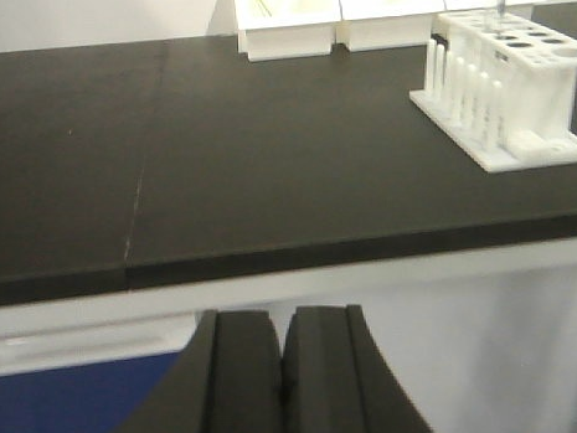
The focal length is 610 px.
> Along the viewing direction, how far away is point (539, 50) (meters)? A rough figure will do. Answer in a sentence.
In camera coordinates, point (539, 50) has a depth of 0.55 m.
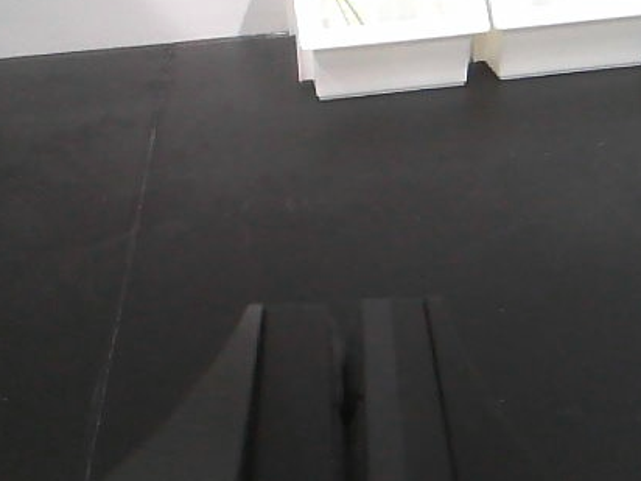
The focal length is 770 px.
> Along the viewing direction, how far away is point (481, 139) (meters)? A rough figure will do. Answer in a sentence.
In camera coordinates, point (481, 139) has a depth of 0.56 m.
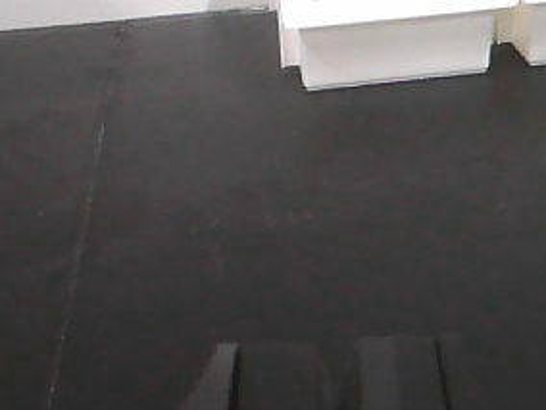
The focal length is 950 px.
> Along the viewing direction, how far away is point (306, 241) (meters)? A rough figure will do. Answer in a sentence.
In camera coordinates, point (306, 241) has a depth of 0.48 m.
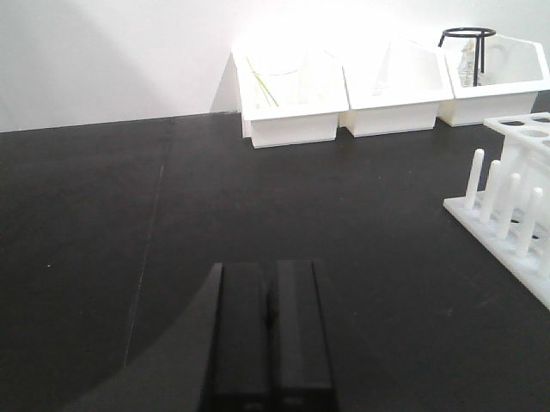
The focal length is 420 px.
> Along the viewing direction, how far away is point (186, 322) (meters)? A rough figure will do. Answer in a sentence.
In camera coordinates, point (186, 322) has a depth of 0.09 m.
